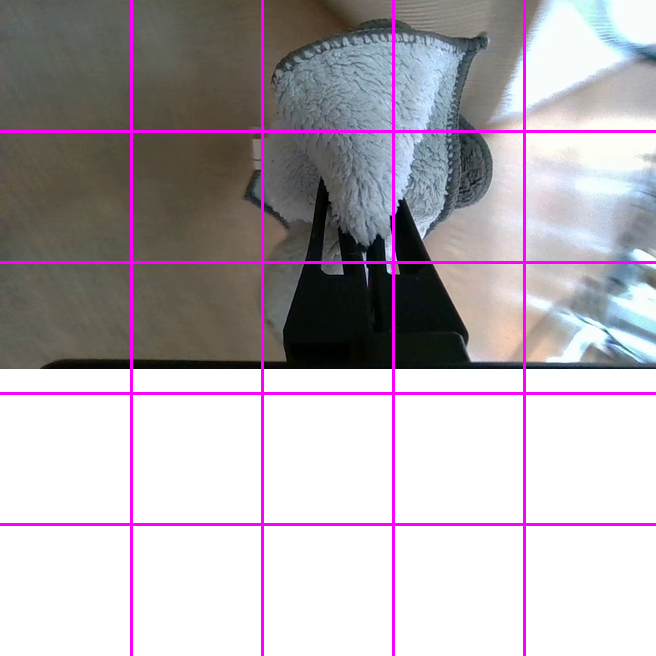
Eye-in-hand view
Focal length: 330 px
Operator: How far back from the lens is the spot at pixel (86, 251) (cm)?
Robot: The spot at pixel (86, 251) sits 19.6 centimetres from the camera.
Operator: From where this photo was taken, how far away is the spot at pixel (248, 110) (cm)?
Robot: The camera sees the spot at pixel (248, 110) at a depth of 24.8 centimetres.
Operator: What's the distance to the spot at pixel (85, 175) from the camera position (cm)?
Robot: The distance from the camera to the spot at pixel (85, 175) is 19.1 centimetres.
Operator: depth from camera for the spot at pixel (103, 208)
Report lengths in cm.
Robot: The z-distance from the camera to the spot at pixel (103, 208) is 19.8 centimetres.
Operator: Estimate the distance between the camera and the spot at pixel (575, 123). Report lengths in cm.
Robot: From the viewpoint of this photo, the spot at pixel (575, 123) is 59.0 centimetres away.
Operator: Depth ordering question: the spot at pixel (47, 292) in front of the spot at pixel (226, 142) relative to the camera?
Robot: Yep
